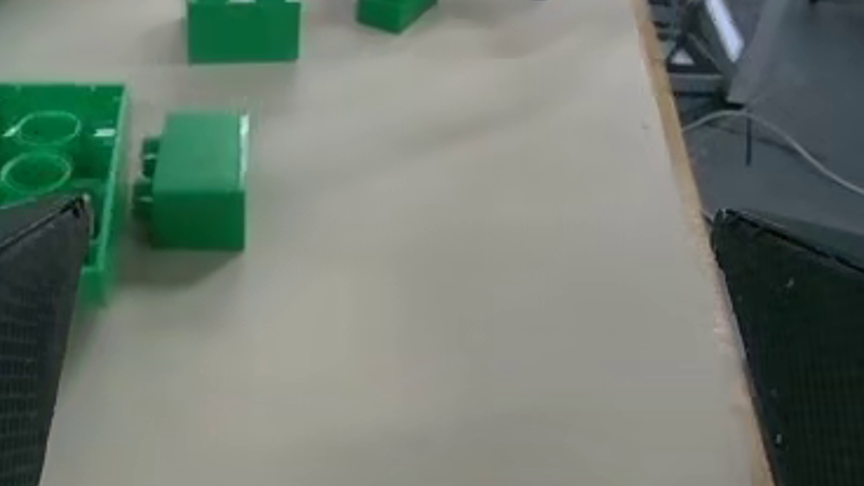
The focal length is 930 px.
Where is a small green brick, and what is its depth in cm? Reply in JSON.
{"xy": [189, 193], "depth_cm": 18.6}
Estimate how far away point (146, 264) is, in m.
0.191
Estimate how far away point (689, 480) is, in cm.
15.6
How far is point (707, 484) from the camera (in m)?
0.155
